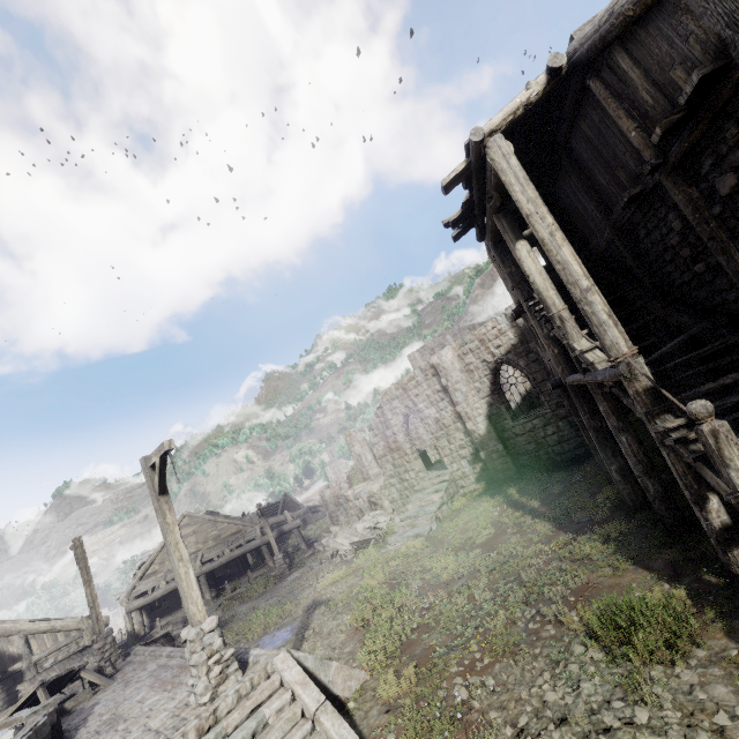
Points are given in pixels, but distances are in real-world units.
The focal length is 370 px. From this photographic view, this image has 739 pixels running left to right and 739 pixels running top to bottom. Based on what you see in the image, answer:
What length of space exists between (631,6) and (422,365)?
1684 cm

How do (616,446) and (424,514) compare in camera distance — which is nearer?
(616,446)

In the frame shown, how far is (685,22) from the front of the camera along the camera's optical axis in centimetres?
492

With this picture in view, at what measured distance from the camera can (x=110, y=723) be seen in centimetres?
806

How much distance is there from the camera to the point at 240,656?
8016mm

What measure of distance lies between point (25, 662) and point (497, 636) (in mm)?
23123

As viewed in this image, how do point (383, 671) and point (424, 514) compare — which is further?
point (424, 514)

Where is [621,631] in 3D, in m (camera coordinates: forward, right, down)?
(6.04, 4.13, 4.28)

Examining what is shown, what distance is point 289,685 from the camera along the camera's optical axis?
22.3 feet

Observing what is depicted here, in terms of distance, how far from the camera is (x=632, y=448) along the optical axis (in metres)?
8.27

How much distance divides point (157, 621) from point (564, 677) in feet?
86.0

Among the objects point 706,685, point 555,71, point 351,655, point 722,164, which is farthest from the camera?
point 351,655

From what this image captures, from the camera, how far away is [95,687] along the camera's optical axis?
11344mm

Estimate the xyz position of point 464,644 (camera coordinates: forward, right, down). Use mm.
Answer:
(7668, 1977, 5715)

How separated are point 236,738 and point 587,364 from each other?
9.30 metres

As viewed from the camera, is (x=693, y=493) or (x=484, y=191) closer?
(x=693, y=493)

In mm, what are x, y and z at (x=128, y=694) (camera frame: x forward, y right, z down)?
(9414, -6134, 8281)

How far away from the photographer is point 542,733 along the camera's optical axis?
16.2 feet

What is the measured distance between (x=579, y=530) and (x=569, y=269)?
8302mm

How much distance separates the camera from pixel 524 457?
18.2 metres

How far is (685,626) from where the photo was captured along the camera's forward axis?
5.51m

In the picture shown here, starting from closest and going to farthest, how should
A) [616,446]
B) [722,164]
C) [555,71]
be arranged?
[722,164], [555,71], [616,446]

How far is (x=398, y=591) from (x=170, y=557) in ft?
22.0
